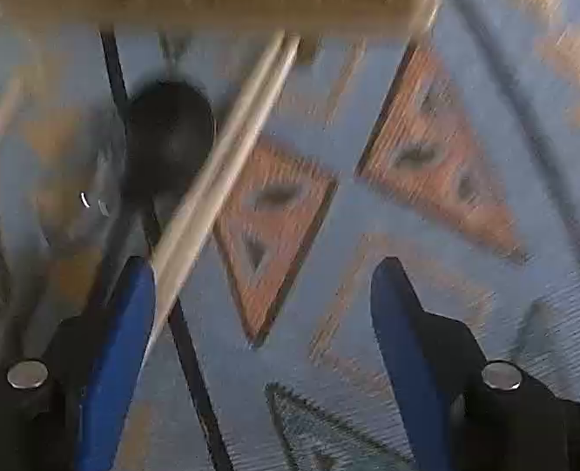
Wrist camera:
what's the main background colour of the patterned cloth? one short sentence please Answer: it's a greyish blue.
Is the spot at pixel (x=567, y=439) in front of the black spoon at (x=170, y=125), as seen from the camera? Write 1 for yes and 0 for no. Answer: 1
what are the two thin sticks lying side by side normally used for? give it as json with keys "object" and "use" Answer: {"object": "chopsticks", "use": "picking up and eating food"}
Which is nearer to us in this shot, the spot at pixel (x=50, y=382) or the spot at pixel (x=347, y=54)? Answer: spot at pixel (x=50, y=382)
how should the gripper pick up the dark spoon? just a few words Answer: grip it gently by the handle
